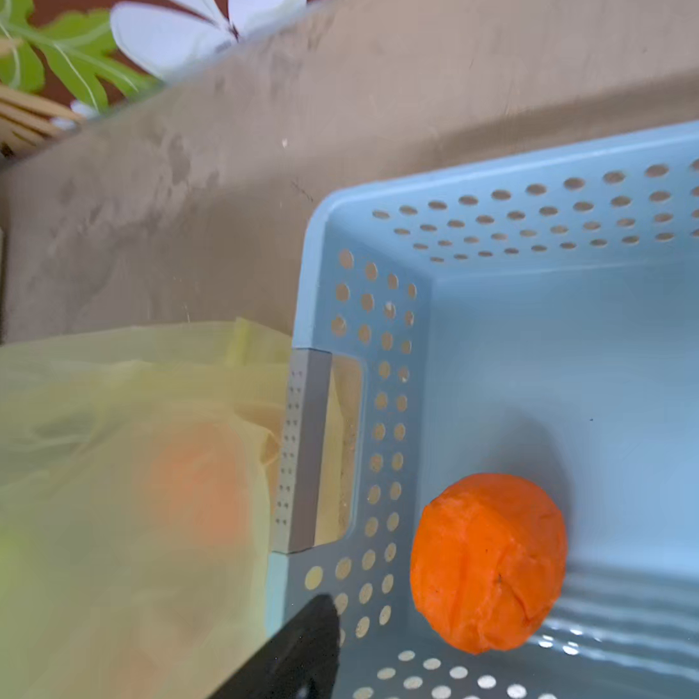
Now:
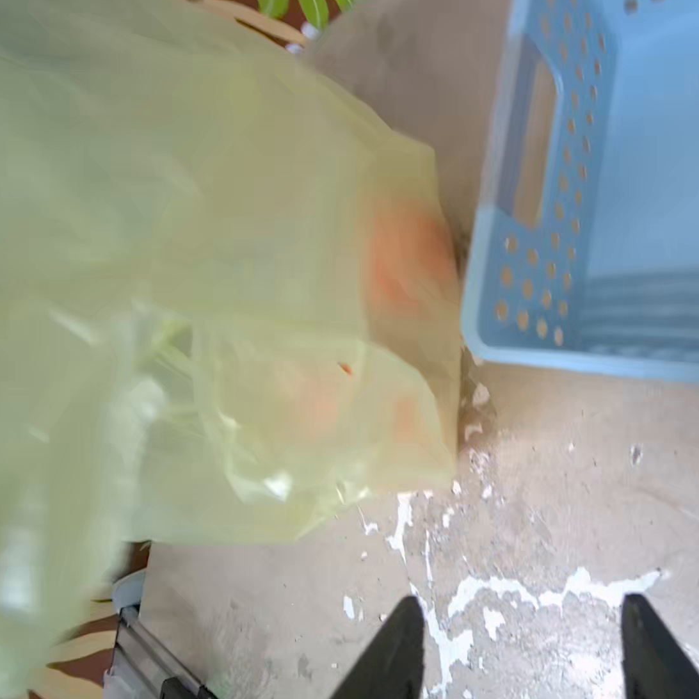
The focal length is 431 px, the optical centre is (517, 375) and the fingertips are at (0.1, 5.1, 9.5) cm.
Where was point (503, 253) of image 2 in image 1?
[303, 593]
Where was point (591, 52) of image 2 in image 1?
[401, 308]
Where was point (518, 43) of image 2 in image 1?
[305, 360]
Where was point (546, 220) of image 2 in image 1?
[357, 518]
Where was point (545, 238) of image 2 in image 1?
[357, 537]
